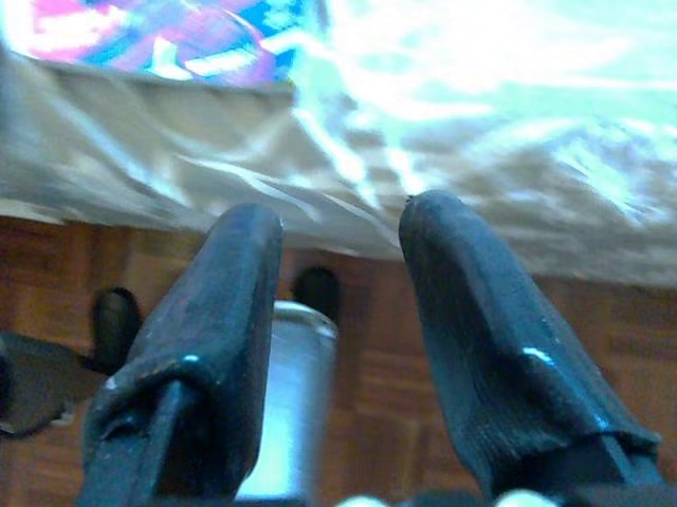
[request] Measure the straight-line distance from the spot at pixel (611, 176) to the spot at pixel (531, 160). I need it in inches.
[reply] 2.1
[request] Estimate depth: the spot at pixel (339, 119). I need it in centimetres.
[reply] 25.2
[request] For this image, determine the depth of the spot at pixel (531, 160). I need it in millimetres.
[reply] 261
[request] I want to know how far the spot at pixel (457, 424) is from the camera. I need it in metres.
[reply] 0.070
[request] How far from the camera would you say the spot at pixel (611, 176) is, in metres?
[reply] 0.264
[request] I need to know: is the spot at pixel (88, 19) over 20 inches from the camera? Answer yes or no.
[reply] no
